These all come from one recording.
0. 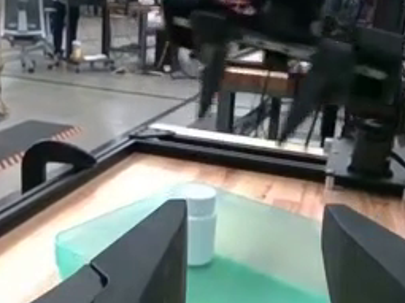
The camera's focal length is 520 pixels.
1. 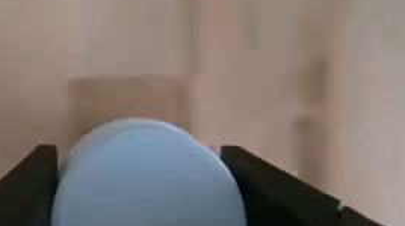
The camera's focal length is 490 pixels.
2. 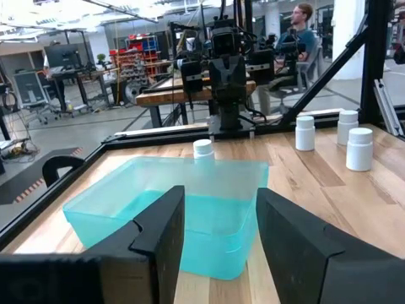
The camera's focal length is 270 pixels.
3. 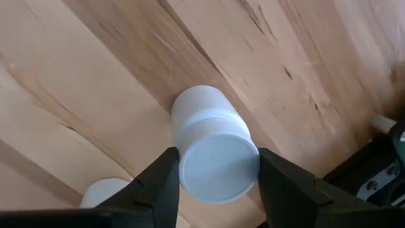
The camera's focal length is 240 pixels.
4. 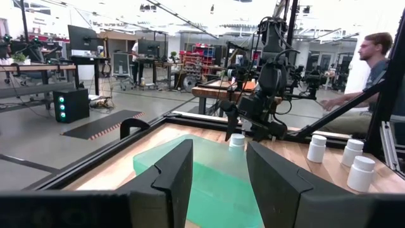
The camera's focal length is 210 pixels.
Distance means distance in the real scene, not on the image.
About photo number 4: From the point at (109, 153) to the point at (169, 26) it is five hundred twenty-two centimetres.
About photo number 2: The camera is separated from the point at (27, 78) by four hundred fifty centimetres.
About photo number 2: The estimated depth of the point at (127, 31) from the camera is four hundred seventy-one centimetres.
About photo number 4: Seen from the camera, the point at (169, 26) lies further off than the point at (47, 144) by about two hundred seventy-two centimetres.
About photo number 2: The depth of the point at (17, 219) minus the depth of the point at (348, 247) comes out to forty-two centimetres.
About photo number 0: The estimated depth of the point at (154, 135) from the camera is eighty-nine centimetres.
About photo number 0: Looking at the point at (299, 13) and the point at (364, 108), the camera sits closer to the point at (299, 13).
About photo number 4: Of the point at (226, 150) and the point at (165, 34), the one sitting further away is the point at (165, 34).
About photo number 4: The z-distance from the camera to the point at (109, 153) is fifty-four centimetres.
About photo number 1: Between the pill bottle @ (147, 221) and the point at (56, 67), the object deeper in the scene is the point at (56, 67).
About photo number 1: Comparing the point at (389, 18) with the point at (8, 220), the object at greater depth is the point at (389, 18).
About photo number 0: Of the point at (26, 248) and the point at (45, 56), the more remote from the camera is the point at (45, 56).
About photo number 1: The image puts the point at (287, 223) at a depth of eight centimetres.
